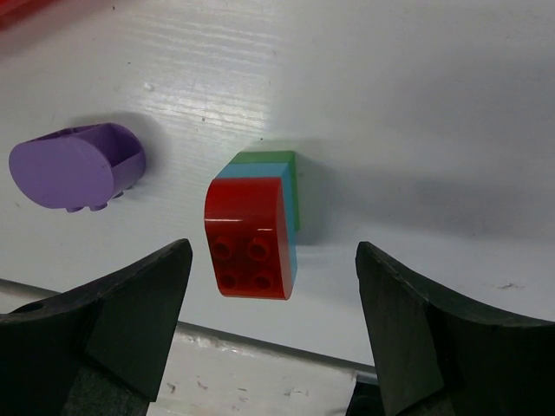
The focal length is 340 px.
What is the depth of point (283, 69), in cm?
16.4
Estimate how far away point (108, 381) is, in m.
0.083
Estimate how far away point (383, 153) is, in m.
0.173
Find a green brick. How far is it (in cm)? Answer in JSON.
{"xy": [284, 156], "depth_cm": 17.6}
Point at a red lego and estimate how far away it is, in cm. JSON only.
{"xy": [245, 227], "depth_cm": 14.1}
